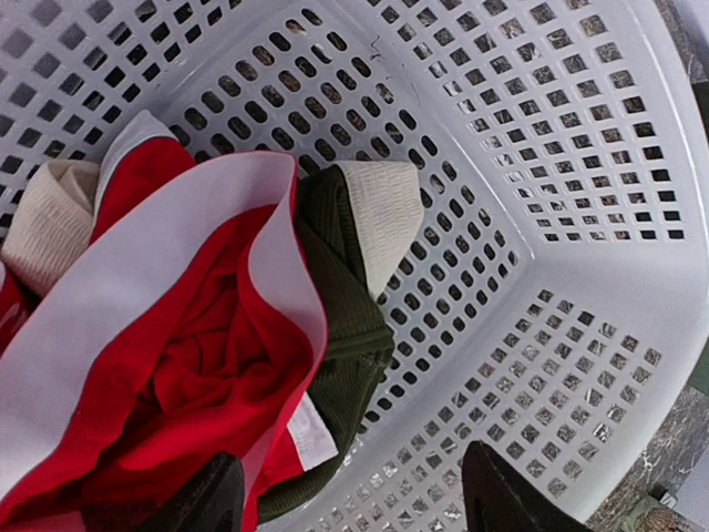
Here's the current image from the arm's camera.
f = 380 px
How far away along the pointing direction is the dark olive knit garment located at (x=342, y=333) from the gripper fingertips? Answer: roughly 6.1 centimeters
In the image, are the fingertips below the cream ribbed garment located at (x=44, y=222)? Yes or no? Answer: yes
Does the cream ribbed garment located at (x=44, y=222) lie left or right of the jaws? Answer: left
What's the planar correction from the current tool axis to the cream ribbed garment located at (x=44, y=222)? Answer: left 10.0 centimeters, then up 6.1 centimeters
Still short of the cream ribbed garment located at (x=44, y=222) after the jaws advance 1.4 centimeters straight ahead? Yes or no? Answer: yes
